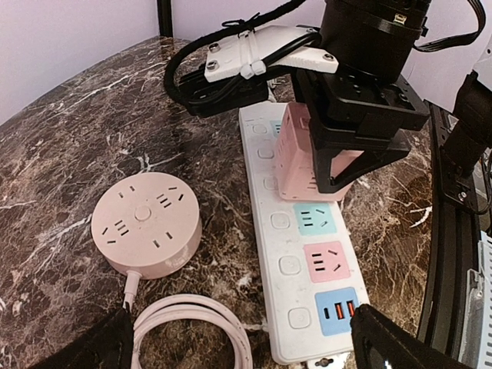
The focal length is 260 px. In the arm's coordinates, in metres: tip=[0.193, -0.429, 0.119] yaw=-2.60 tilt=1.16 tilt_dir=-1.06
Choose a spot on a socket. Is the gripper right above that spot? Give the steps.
Socket: at (325, 257)
Where the gripper would land: (236, 352)
Offset right in the picture ≈ 0.070 m
Offset up in the picture ≈ 0.068 m
Picture right, in the arm's axes = (cos(yaw), sin(yaw)) = (cos(-2.60), sin(-2.60)) = (-0.857, -0.516)
Picture up, in the arm's axes = (-sin(yaw), cos(yaw)) = (0.516, -0.857)
Move = offset right × picture right + offset up × picture up = 0.070 × (-0.857, -0.516) + 0.068 × (0.516, -0.857) = (-0.025, -0.094) m
New position = tip + move = (0.193, -0.429) + (-0.025, -0.094) = (0.168, -0.523) m
Distance to move = √((-0.025)² + (-0.094)²) = 0.097 m
Lined up (within 0.02 m)? 0.097 ≥ 0.02, so no
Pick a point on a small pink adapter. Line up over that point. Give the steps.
Small pink adapter: at (294, 172)
Where the gripper would land: (236, 352)
Offset right in the picture ≈ 0.041 m
Offset up in the picture ≈ 0.117 m
Picture right, in the arm's axes = (cos(yaw), sin(yaw)) = (cos(-2.60), sin(-2.60)) = (-0.857, -0.516)
Picture up, in the arm's axes = (-sin(yaw), cos(yaw)) = (0.516, -0.857)
Move = offset right × picture right + offset up × picture up = 0.041 × (-0.857, -0.516) + 0.117 × (0.516, -0.857) = (0.025, -0.121) m
New position = tip + move = (0.193, -0.429) + (0.025, -0.121) = (0.218, -0.550) m
Distance to move = √(0.025² + (-0.121)²) = 0.124 m
Lined up to begin with (within 0.02 m)? 0.124 ≥ 0.02, so no
